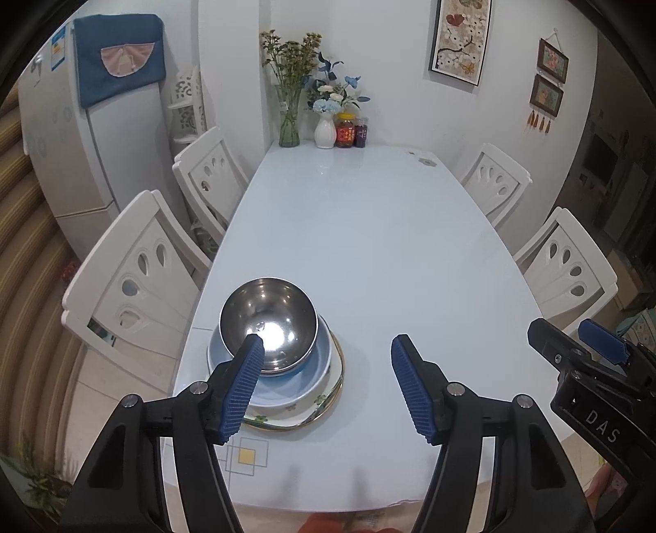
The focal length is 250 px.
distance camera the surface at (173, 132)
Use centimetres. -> 84.9
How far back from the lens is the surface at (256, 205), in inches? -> 24.5
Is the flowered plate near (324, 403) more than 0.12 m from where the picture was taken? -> yep
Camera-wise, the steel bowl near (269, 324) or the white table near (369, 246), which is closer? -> steel bowl
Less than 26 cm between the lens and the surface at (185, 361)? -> nope
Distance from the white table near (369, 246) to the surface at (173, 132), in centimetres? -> 102.6
